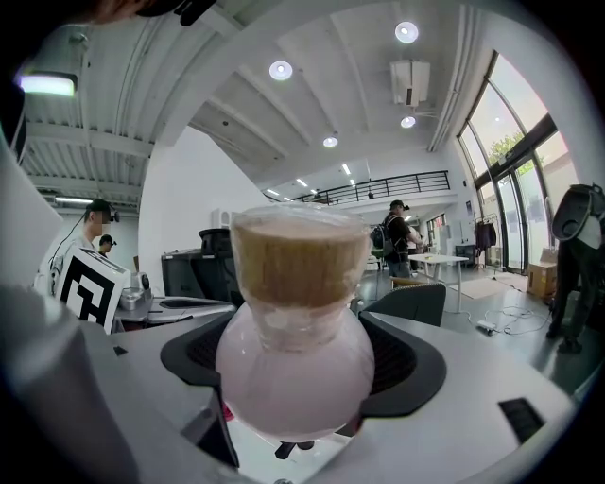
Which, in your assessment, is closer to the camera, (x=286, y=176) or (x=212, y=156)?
(x=212, y=156)

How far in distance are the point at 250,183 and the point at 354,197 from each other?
377.3 cm

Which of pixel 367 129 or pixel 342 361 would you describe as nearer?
pixel 342 361

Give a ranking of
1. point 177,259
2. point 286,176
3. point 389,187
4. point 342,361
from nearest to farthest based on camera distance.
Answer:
point 342,361, point 177,259, point 389,187, point 286,176

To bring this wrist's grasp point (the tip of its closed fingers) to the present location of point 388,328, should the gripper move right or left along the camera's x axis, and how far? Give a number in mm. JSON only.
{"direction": "right", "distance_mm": 59}

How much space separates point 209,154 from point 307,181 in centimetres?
400.6

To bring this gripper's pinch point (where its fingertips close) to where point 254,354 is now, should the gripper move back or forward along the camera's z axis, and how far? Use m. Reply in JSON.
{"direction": "back", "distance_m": 0.041}

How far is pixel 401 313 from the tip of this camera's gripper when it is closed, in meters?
0.639

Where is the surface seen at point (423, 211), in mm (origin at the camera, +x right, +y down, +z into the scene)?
(4603, -1157, 4290)

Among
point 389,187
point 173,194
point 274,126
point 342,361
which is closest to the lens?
point 342,361

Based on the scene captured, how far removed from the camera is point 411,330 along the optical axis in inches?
2.39

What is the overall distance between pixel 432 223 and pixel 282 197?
6341 millimetres

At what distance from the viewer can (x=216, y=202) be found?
2432 millimetres

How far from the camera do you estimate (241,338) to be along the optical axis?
71mm

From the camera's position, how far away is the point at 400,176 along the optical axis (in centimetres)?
419.1

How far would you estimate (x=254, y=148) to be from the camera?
469.6 cm

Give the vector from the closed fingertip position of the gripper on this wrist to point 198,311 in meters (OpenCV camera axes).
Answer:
(-0.102, 0.022, 0.019)

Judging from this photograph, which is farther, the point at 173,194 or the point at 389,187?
the point at 389,187

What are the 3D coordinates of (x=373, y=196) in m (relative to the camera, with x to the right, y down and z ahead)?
(2.668, -1.682, 4.738)

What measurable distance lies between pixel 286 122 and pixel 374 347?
211.14 inches

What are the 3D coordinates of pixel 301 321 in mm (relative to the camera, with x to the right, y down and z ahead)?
(0, 39, 65)

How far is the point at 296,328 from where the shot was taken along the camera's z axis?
6.6cm

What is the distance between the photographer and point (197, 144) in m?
2.040

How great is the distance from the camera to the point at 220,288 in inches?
32.21

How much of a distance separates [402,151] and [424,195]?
5.760 ft

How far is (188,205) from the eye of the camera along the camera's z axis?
1.939 metres

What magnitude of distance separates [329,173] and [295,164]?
1.397 metres
